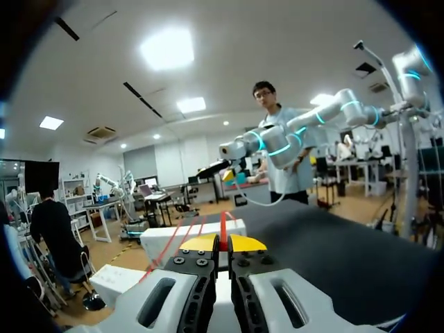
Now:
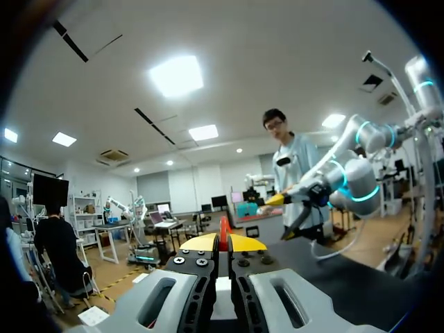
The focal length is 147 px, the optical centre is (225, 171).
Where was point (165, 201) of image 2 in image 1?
[152, 175]
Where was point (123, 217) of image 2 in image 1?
[111, 195]
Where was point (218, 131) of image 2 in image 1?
[206, 103]
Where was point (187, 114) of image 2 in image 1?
[176, 86]
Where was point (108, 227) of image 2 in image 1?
[99, 205]
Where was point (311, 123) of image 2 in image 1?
[300, 100]
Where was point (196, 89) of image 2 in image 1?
[187, 62]
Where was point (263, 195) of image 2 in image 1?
[249, 167]
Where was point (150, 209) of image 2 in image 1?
[138, 183]
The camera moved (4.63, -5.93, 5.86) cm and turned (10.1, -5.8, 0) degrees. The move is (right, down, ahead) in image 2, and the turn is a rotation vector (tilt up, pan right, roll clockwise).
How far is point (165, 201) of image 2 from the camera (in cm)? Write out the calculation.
In image 1: (152, 175)
Lens distortion: too large to triangulate
Depth by eye ≈ 487.0 cm
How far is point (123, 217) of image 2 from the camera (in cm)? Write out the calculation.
In image 1: (111, 195)
Lens distortion: too large to triangulate
Depth by eye ≈ 383.3 cm
